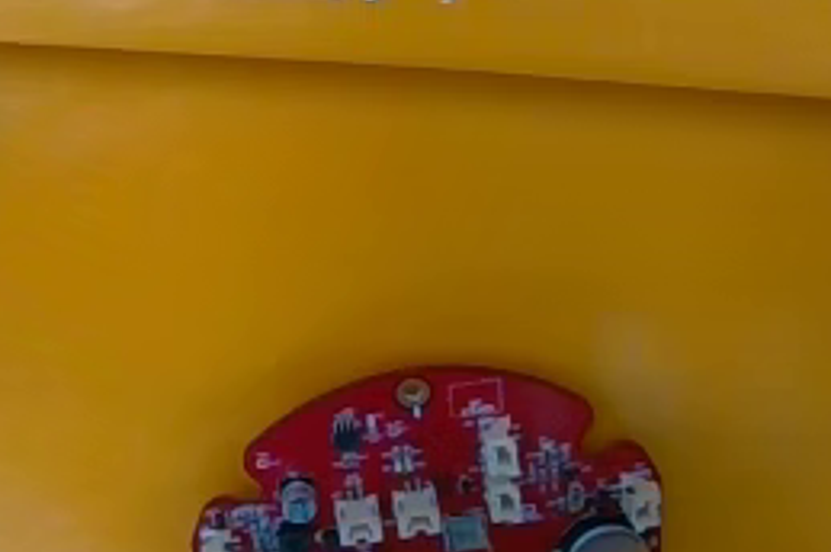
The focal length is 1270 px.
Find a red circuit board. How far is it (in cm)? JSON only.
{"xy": [498, 479], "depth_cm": 23.9}
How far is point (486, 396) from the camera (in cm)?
23.3
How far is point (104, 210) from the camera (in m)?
0.237
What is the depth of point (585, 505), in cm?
24.4
